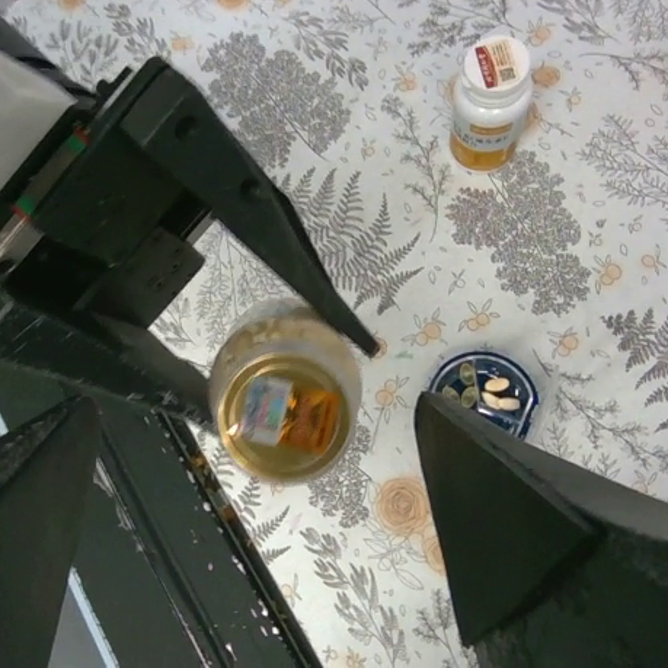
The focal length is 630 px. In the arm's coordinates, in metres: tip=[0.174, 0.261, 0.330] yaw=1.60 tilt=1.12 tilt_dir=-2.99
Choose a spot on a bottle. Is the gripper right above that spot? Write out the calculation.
Bottle: at (495, 74)
Spot straight below the gripper: (281, 413)
Error right in the picture ~ 0.093 m
Error up in the picture ~ 0.221 m
Picture right, in the arm's axes = (cos(yaw), sin(yaw)) = (cos(1.60), sin(1.60)) = (-0.029, 1.000)
Picture up, in the arm's axes = (-sin(yaw), cos(yaw)) = (-1.000, -0.029)
Move = error right * picture right + error up * picture up = 0.093 * (-0.029, 1.000) + 0.221 * (-1.000, -0.029) = (-0.224, 0.087) m
New position = tip + move = (0.174, 0.261) + (-0.224, 0.087) = (-0.050, 0.348) m
Length of the move = sqrt((-0.224)**2 + 0.087**2) = 0.240 m
Lined up (within 0.02 m)? 0.240 >= 0.02, so no
